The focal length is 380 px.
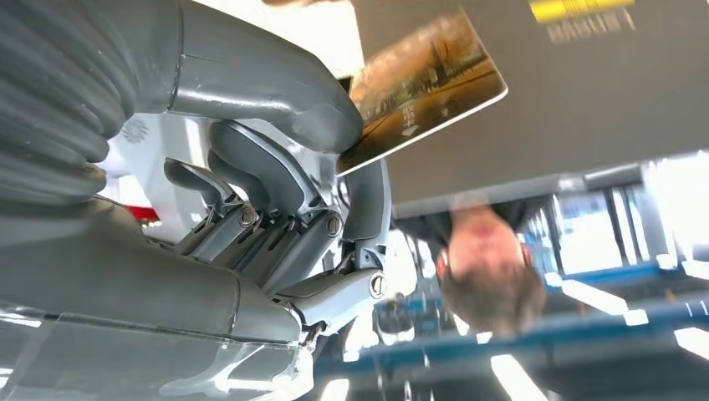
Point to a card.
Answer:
(422,78)

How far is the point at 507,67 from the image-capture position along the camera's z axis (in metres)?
0.30

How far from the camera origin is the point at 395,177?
11.48 inches
